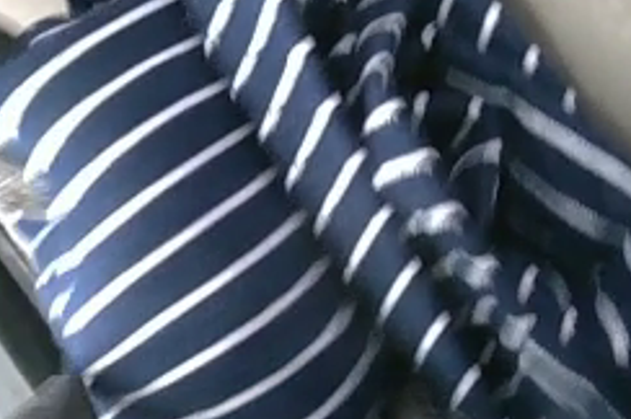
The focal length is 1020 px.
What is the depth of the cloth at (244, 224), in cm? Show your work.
Physical span: about 7.1 cm
Endpoints: (44, 305), (575, 93)
Span in pixels = sqrt((575 - 44)^2 + (305 - 93)^2) = 572 px
Distance = focal length * physical span / span in pixels = 1020 * 7.1 / 572 = 12.7 cm
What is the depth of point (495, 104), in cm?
12.0
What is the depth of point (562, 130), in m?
0.12
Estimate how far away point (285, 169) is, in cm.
12.1
